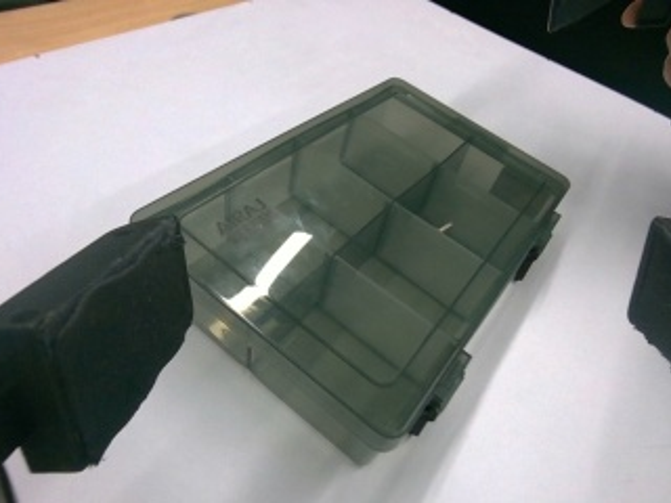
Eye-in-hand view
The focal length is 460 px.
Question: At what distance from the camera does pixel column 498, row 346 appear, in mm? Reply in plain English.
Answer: The z-distance from the camera to pixel column 498, row 346 is 231 mm.

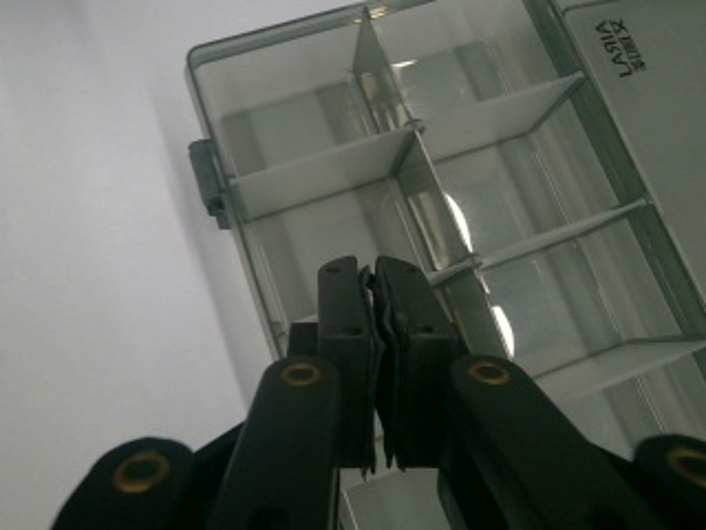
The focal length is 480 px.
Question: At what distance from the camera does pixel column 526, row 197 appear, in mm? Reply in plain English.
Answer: The z-distance from the camera to pixel column 526, row 197 is 202 mm.

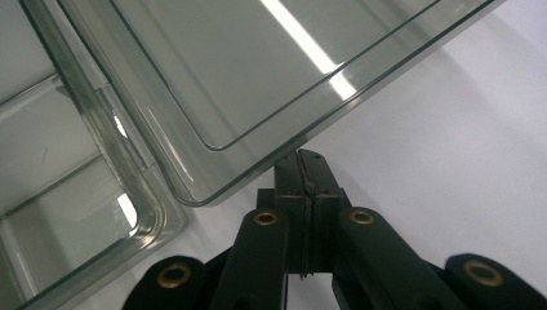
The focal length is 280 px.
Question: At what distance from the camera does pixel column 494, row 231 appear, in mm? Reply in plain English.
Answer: The z-distance from the camera to pixel column 494, row 231 is 140 mm.

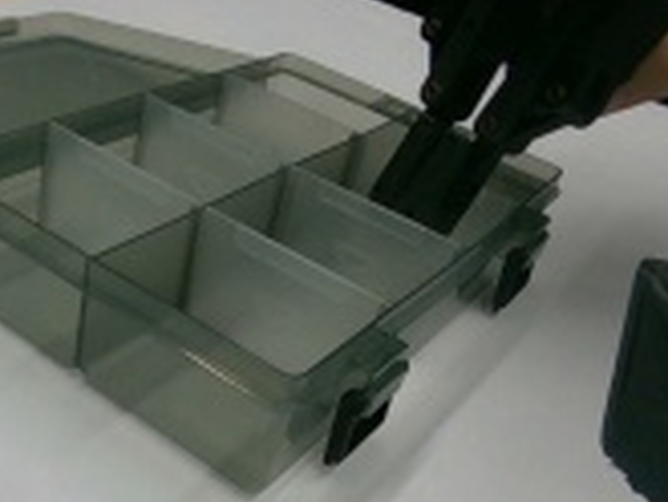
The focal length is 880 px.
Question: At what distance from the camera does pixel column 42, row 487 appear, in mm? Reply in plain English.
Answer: The z-distance from the camera to pixel column 42, row 487 is 205 mm.

